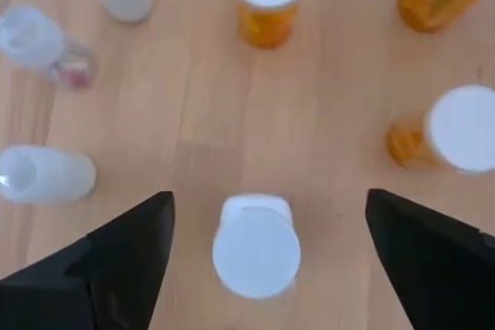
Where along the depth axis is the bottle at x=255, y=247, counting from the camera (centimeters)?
15.1 cm
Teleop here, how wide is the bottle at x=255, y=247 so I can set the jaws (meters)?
0.038 m
